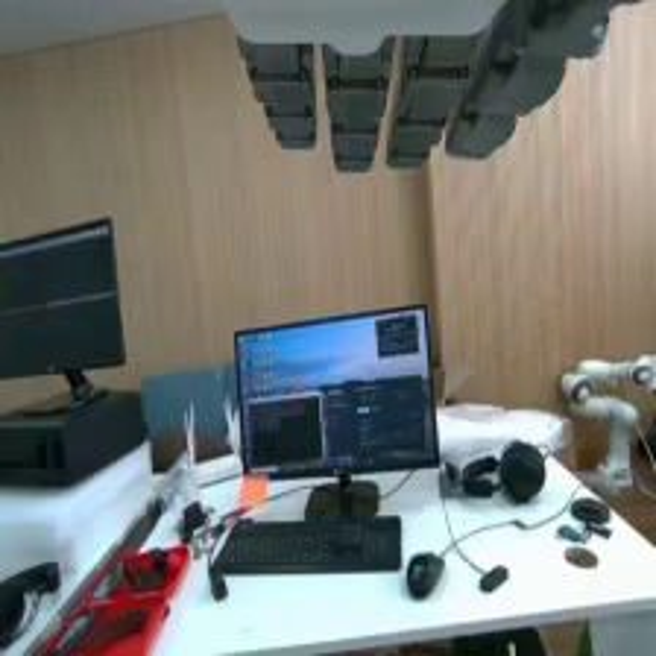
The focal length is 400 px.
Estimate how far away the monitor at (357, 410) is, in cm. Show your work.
True span ≈ 52.8 cm
Edges: (242, 420), (432, 405)
Span in pixels = √((432 − 242)² + (420 − 405)²) = 191 px
Distance = focal length × true span / span in pixels = 400 × 52.8 / 191 = 110.6 cm
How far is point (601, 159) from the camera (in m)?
2.52
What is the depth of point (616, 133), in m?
2.52
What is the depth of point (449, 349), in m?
2.57
